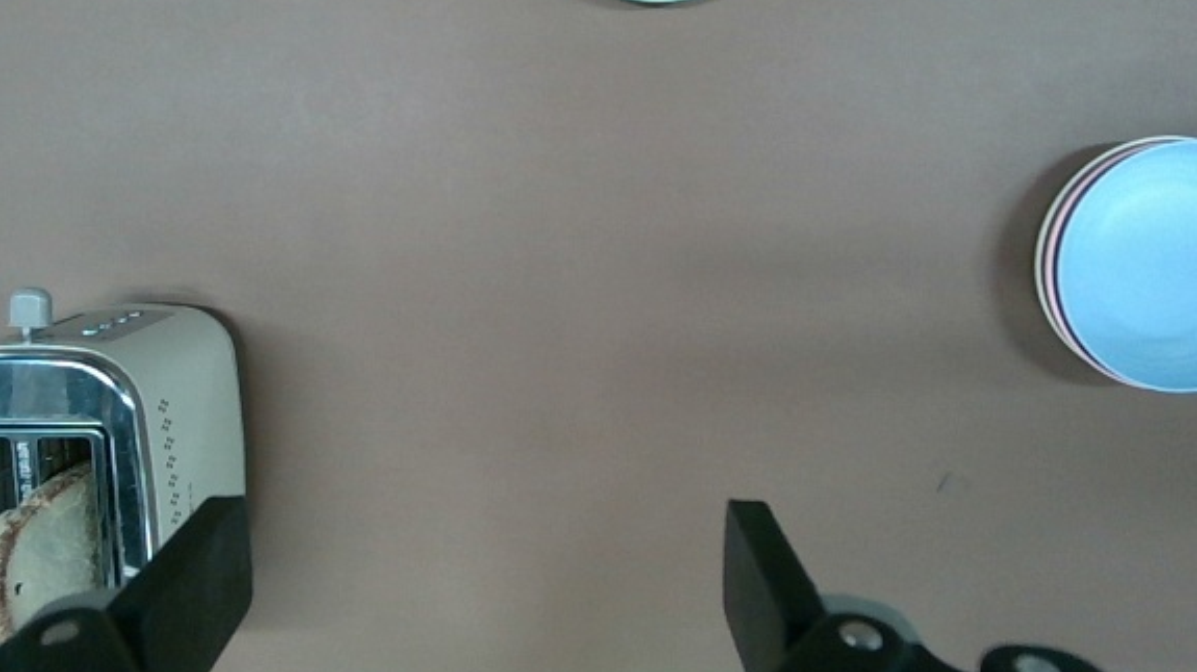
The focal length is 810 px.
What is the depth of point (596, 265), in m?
0.675
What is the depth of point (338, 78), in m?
0.661
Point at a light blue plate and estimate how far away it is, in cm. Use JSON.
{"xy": [1129, 236], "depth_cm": 65.9}
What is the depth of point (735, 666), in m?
0.714
